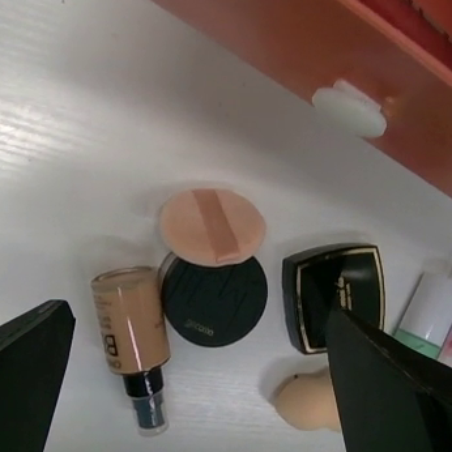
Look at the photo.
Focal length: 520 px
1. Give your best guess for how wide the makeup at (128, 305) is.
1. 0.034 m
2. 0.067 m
1
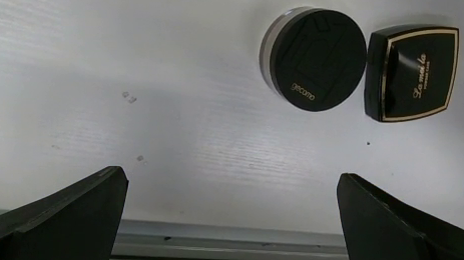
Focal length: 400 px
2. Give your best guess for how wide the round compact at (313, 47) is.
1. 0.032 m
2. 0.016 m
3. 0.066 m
3
